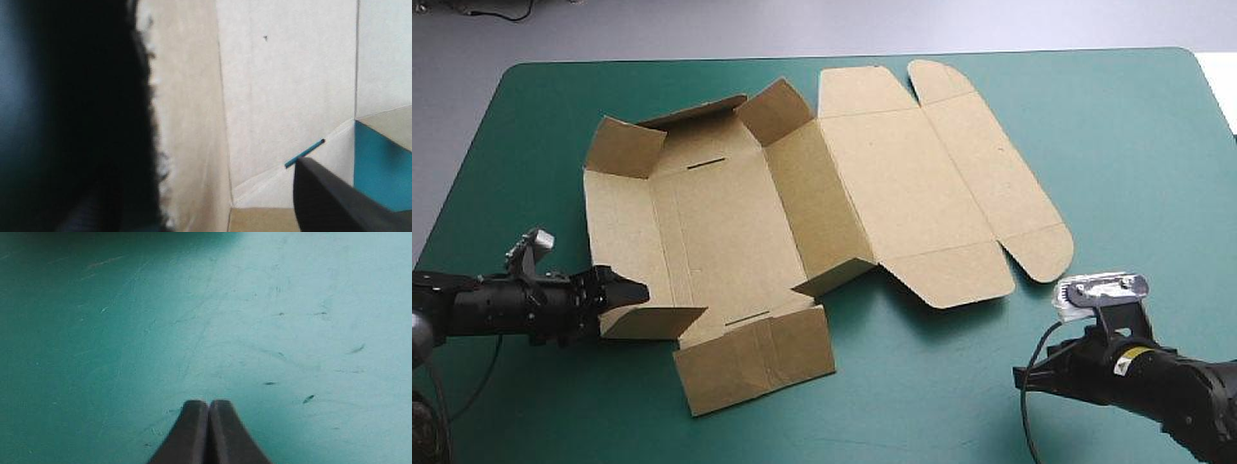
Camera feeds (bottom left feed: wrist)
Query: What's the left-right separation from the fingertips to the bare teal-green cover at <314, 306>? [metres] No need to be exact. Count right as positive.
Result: 0.05
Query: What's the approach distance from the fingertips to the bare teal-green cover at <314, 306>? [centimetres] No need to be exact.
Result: 9
